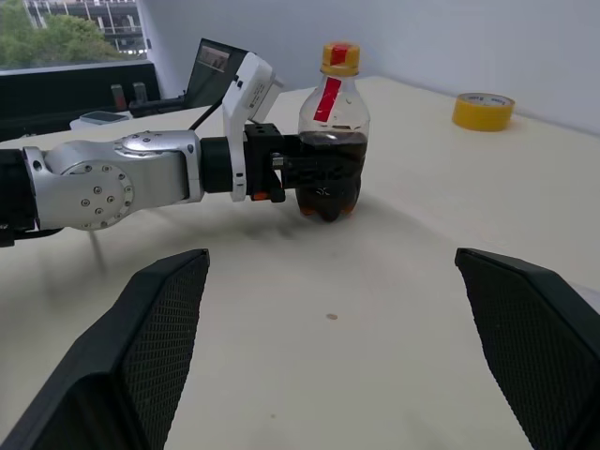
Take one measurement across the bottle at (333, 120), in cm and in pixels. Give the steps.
True size ≈ 15.9 cm
Endpoints: (322, 218), (343, 42)
Apparent size = √((343 - 322)² + (218 - 42)²) = 177 px
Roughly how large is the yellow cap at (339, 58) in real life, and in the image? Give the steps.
True size ≈ 3.2 cm
Endpoints: (322, 56), (359, 61)
Apparent size = √((359 - 322)² + (61 - 56)²) = 37 px
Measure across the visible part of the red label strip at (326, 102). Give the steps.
True size ≈ 3.9 cm
Endpoints: (320, 121), (335, 78)
Apparent size = √((335 - 320)² + (121 - 78)²) = 46 px
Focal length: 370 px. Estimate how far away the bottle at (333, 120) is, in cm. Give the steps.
Distance from the camera = focal length × true size / apparent size = 370 × 15.9 / 177 = 33.2 cm
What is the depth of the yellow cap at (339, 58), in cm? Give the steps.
Distance from the camera = focal length × true size / apparent size = 370 × 3.2 / 37 = 32.0 cm
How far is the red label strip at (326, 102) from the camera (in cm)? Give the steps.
Distance from the camera = focal length × true size / apparent size = 370 × 3.9 / 46 = 31.4 cm
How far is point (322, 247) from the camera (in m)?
0.350
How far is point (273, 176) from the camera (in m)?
0.323
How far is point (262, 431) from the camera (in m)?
0.208
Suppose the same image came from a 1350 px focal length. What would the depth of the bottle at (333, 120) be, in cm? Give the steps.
Distance from the camera = focal length × true size / apparent size = 1350 × 15.9 / 177 = 121.3 cm
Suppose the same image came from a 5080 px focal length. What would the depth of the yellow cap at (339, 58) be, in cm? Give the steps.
Distance from the camera = focal length × true size / apparent size = 5080 × 3.2 / 37 = 439.4 cm
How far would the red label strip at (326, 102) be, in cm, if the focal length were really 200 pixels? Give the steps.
Distance from the camera = focal length × true size / apparent size = 200 × 3.9 / 46 = 17.0 cm
